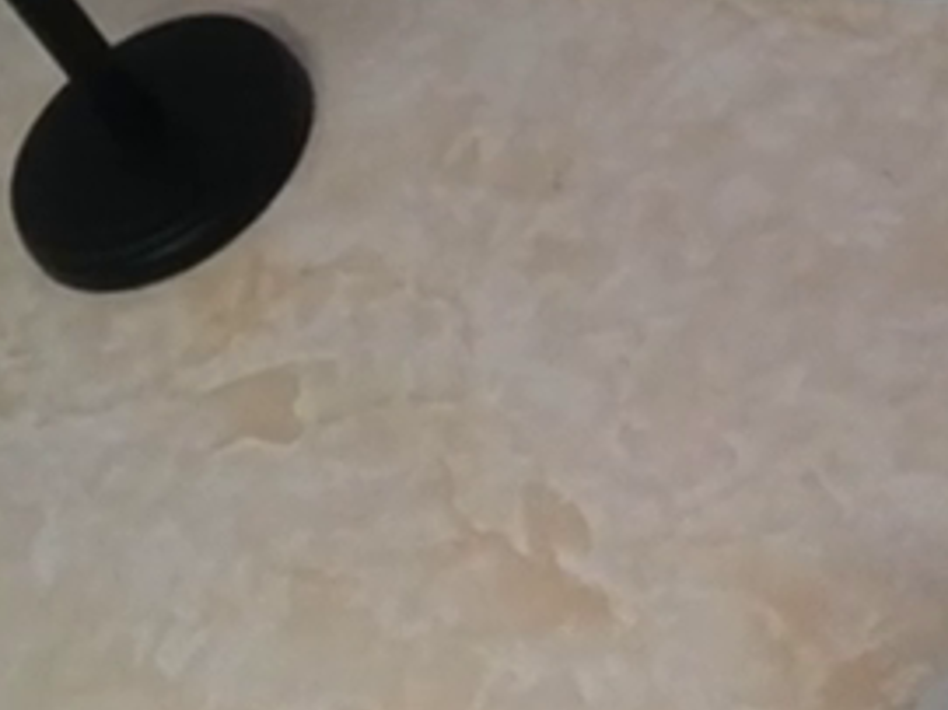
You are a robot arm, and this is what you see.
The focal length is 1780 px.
If the arm reached for the image centre instead of the black round-based stand at 138,180, which way would it be off from the black round-based stand at 138,180, left or right?
=> right
Suppose the right side of the image were blacked out. Would the black round-based stand at 138,180 be hidden?
=> no
